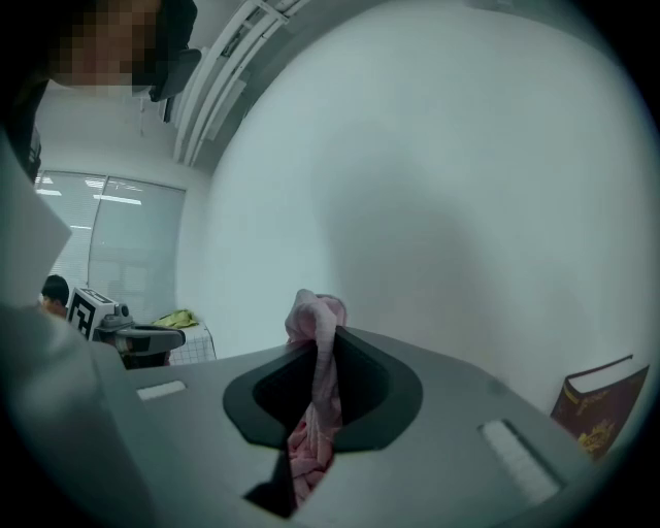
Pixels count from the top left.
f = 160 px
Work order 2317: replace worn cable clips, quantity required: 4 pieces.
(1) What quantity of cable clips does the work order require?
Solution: The work order requires 4 pieces.
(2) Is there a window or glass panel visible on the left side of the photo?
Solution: Yes, glass panels are visible on the left side of the photo.
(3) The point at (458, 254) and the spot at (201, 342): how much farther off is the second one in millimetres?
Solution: 824 mm
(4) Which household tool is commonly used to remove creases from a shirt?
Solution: A clothes iron
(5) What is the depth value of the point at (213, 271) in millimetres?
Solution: 857 mm
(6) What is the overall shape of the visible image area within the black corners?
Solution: Roughly circular
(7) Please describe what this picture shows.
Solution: The picture shows a fisheye view of an indoor room with a pale wall, in which a pink fabric item hangs over a dark opening in a grey device, with a dark red book-like object at the right and a person partly visible in the background.
